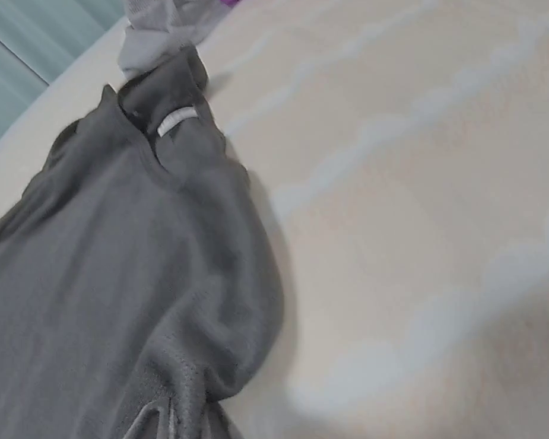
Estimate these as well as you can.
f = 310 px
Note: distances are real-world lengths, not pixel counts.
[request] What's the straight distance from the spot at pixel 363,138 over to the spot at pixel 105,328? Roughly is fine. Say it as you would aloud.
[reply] one hundred forty-nine millimetres
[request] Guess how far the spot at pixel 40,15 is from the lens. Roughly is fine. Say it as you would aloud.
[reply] one thousand six millimetres
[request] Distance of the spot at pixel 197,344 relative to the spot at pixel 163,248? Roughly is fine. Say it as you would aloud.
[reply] sixty-two millimetres
